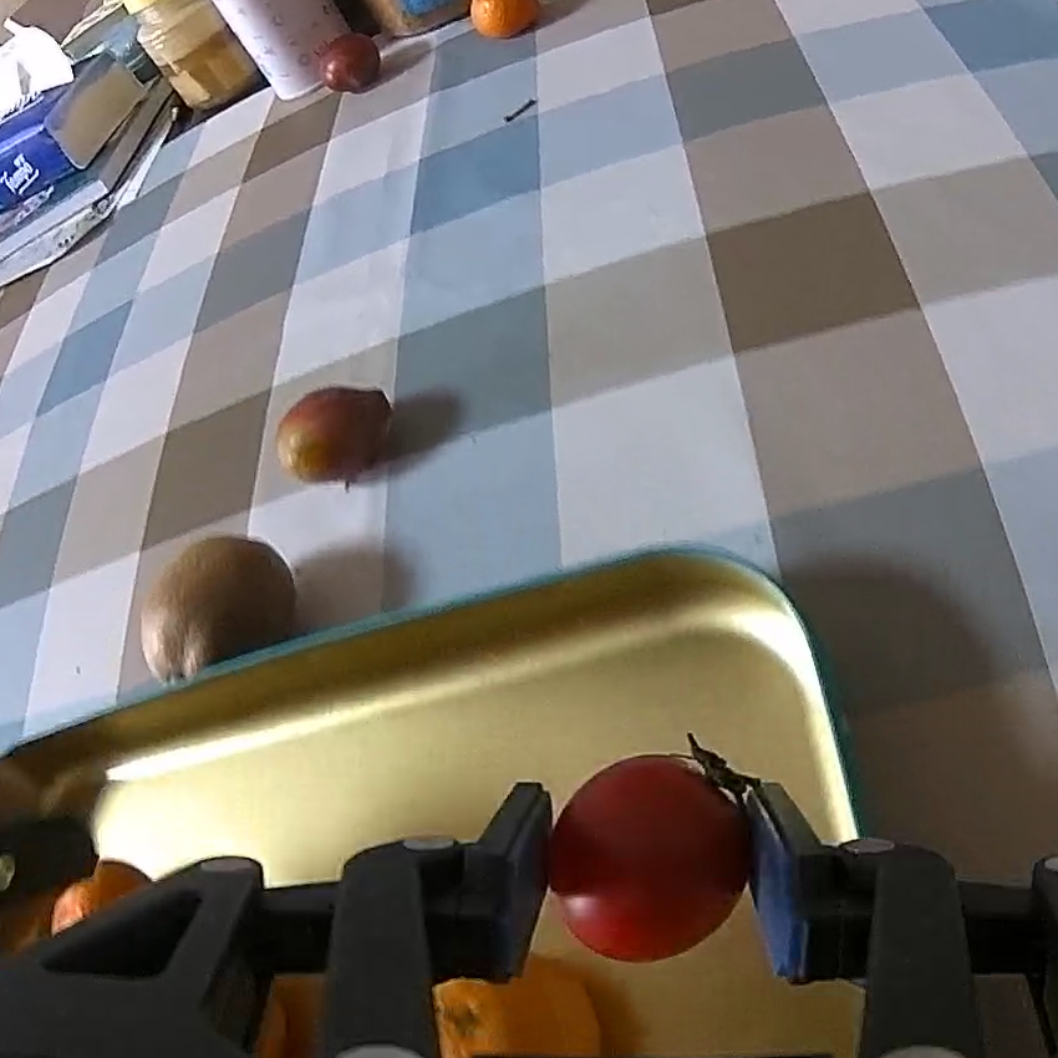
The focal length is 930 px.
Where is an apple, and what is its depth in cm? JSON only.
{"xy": [331, 432], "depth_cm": 30.8}
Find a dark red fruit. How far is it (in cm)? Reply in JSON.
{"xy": [349, 62], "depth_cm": 47.1}
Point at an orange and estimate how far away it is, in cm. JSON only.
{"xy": [514, 1013], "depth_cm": 19.1}
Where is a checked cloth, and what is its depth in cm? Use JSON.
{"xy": [883, 262], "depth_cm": 30.4}
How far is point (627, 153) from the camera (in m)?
0.376
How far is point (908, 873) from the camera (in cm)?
9.0
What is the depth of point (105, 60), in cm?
55.9
